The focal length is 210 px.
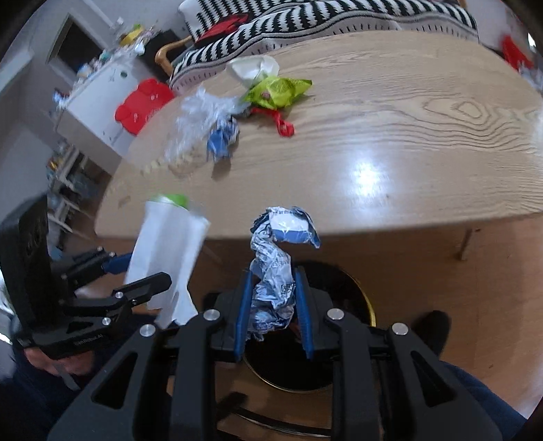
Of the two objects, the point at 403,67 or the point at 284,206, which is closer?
the point at 284,206

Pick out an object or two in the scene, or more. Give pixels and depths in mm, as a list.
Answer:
- blue-and-white crumpled wrapper (276, 273): 111 mm

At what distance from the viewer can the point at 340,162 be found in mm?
200

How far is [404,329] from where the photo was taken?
60mm

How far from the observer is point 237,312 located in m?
0.081

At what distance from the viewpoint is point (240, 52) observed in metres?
0.738

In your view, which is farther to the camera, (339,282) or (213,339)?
(339,282)

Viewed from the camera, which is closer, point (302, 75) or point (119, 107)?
point (302, 75)

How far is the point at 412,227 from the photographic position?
0.145m

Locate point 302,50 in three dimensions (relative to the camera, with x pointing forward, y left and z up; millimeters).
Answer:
(377, -72, 400)

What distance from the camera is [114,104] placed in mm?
986

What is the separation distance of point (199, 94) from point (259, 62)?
116mm

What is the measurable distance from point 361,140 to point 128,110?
3.847ft

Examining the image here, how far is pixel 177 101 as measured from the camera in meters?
0.564

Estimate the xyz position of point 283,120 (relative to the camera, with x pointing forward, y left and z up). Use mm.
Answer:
(269, -16, 138)

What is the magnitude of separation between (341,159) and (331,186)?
0.035 meters

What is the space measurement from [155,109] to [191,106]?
0.898 meters

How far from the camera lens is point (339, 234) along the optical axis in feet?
0.566
